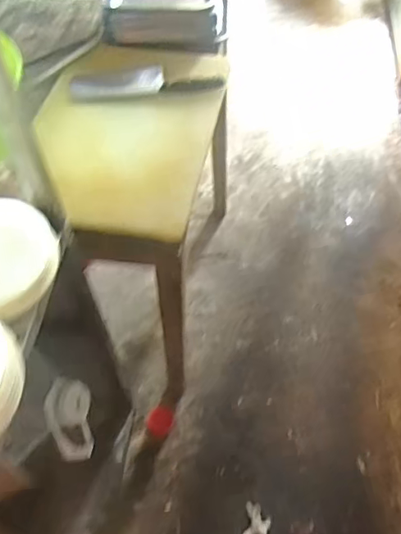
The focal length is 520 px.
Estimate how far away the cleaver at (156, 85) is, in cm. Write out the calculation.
Edge pixels: (69, 92), (221, 77)
Physical span ~ 31.2 cm
Span in the image = sqrt((221 - 69)**2 + (92 - 77)**2) = 153 px
Distance from the camera = focal length * physical span / span in the image = 520 * 31.2 / 153 = 106.0 cm
